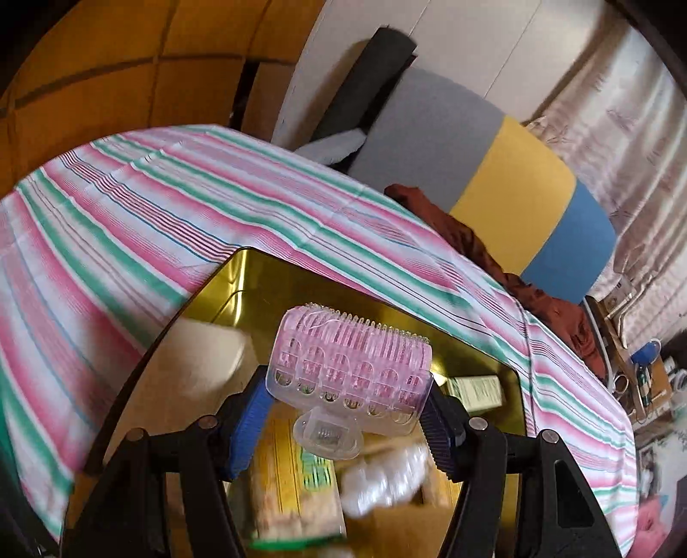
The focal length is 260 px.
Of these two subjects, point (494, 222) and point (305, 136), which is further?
point (305, 136)

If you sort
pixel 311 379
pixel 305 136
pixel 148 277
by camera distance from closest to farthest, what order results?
pixel 311 379 < pixel 148 277 < pixel 305 136

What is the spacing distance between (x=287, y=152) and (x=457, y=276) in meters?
0.363

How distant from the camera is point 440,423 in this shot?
7.2 centimetres

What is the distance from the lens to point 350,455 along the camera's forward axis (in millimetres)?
94

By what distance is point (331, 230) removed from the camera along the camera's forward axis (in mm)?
317

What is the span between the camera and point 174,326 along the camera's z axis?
12.6 cm

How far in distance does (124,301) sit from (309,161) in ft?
1.254

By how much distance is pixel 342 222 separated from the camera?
33.6 centimetres

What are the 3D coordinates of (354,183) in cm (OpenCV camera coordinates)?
(2.1, -19.8, 41.5)

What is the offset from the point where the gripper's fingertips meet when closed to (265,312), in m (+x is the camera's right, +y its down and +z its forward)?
(-0.064, -0.024, 0.085)

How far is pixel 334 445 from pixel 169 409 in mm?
76

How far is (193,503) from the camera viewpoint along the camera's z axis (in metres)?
0.037

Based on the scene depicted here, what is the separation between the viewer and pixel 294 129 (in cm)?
108.3

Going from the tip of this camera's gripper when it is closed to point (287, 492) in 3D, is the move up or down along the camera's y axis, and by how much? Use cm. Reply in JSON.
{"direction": "down", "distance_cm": 7.3}

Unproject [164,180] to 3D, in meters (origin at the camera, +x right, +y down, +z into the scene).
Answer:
(-0.241, -0.163, 0.272)

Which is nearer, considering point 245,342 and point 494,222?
point 245,342

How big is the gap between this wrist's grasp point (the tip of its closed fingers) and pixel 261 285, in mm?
110

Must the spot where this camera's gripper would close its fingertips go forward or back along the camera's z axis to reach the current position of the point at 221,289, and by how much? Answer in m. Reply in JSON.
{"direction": "forward", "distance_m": 0.047}

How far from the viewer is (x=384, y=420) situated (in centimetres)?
9.0

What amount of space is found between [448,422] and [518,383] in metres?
0.187

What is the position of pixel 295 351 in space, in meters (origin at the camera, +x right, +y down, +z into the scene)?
(-0.018, 0.020, 0.100)

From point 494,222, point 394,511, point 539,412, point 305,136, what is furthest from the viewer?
point 305,136

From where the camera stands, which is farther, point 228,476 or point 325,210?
point 325,210

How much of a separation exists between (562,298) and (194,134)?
4.403ft

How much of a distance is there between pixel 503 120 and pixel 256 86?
900mm

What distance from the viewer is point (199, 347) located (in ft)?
0.389
